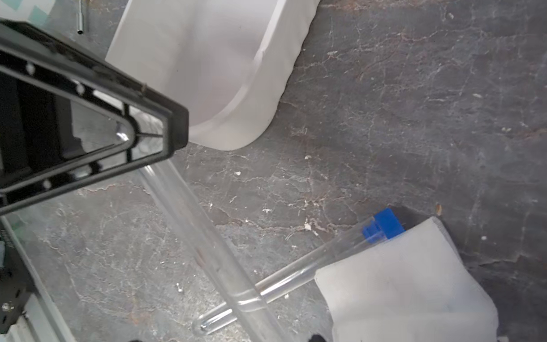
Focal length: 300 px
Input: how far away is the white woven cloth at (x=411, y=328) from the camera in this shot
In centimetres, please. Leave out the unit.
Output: 18.2
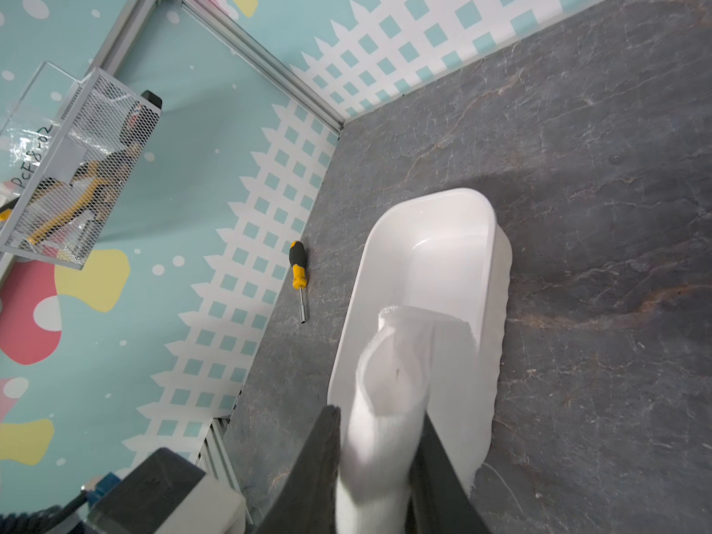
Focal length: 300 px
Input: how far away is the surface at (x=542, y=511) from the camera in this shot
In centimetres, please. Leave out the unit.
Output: 21.1
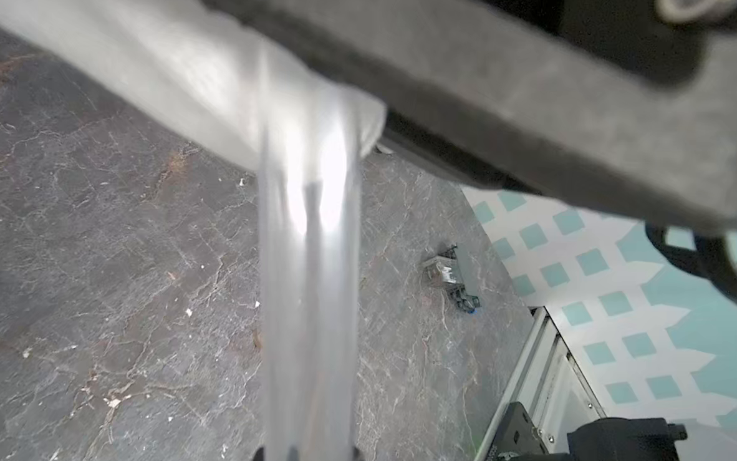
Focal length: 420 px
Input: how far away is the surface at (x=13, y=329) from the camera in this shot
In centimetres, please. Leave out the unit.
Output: 17.6
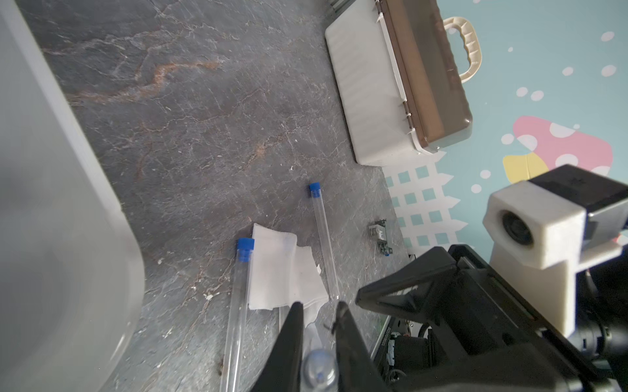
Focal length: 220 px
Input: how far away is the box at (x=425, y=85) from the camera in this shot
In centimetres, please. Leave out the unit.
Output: 39.3
